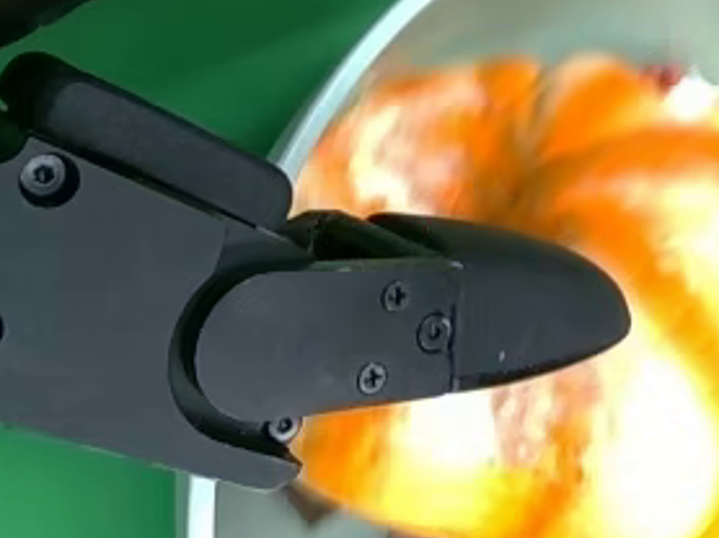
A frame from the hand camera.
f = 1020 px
Query: Relative to the camera, is the surface at (205, 42) nearer than the surface at (259, 332)? Reply YES or NO.
Result: NO
Query: Work out how far the surface at (37, 409) is from the camera's viewpoint. Answer in cm. No need to be exact. Answer in a sentence.
Result: In camera coordinates, the surface at (37, 409) has a depth of 10 centimeters.
Query: Need depth of the surface at (438, 244) from the camera. Answer in cm. No need to be exact. Answer in a sentence.
Result: The range from the camera to the surface at (438, 244) is 13 centimeters.
Query: Does the surface at (453, 283) or the surface at (153, 267) sit farther from the camera? Answer in a sentence.
Result: Measured from the camera, the farther of the surface at (453, 283) and the surface at (153, 267) is the surface at (453, 283).
Query: Could you estimate how far the surface at (446, 247) is from the camera? Answer in cm. No need to be exact. Answer in a sentence.
Result: From the look of it, the surface at (446, 247) is 13 centimeters from the camera.
Query: what is distance between the surface at (453, 283) and the surface at (153, 267)
Answer in cm. No need to be exact. Answer in a sentence.
Result: The surface at (153, 267) lies at a distance from the surface at (453, 283) of about 4 centimeters.
